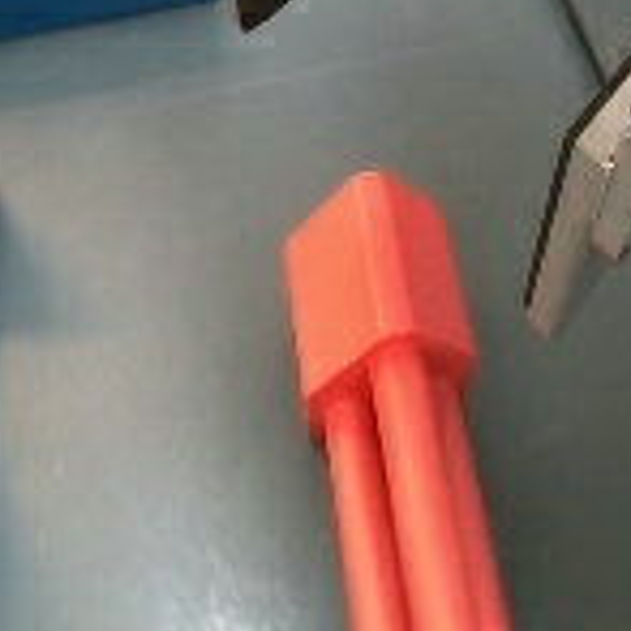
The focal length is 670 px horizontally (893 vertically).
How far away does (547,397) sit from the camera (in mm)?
222

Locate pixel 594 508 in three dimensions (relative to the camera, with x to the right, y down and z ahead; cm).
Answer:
(8.7, 4.5, 20.6)

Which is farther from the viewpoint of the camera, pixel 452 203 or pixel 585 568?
pixel 452 203

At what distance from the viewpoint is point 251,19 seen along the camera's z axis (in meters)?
0.16

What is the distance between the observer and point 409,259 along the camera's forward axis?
190 mm

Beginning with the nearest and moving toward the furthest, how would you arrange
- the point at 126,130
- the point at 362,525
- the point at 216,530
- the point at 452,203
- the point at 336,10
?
the point at 362,525
the point at 216,530
the point at 452,203
the point at 126,130
the point at 336,10

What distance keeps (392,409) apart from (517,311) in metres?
0.08

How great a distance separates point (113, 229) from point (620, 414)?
188 mm

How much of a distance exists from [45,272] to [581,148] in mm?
203

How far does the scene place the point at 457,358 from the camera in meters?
0.20

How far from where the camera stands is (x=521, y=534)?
0.671 feet

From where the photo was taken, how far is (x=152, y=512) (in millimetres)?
213

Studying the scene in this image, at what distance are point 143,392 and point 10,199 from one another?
88 millimetres

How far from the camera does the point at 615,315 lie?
0.23m

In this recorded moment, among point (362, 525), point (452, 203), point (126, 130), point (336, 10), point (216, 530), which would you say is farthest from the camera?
point (336, 10)

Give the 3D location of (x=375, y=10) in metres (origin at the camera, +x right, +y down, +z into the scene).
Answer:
(0.028, -0.106, 0.303)

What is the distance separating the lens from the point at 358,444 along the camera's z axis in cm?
19.5

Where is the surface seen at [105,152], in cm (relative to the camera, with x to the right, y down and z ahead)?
(-8.4, -5.0, 27.4)

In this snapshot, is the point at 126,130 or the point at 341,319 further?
the point at 126,130

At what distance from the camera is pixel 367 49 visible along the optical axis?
11.52 inches

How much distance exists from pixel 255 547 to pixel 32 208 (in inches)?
5.33

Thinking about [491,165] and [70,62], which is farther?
[70,62]

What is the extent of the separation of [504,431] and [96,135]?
7.22 inches
